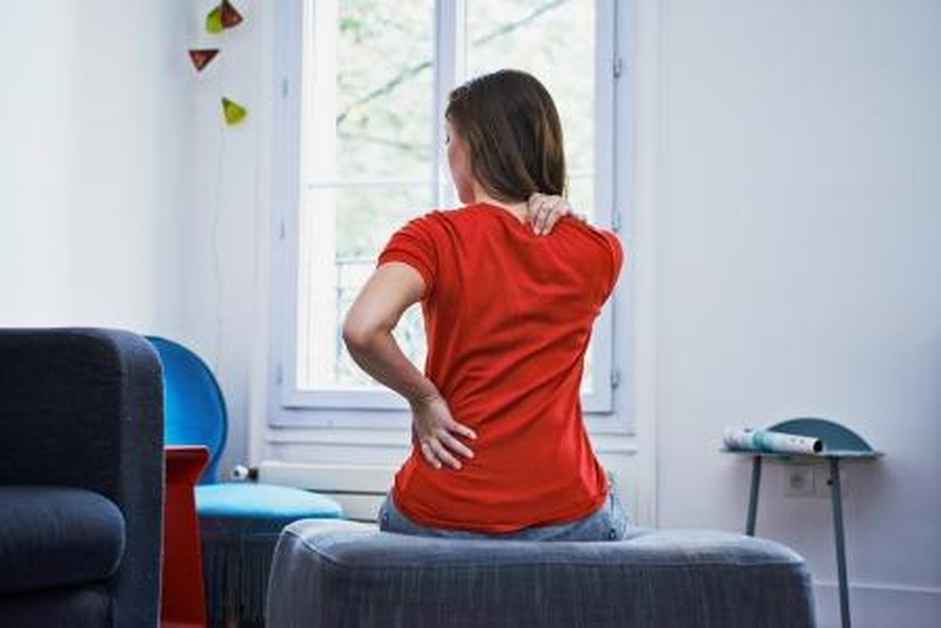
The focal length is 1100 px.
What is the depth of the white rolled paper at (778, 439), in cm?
288.9
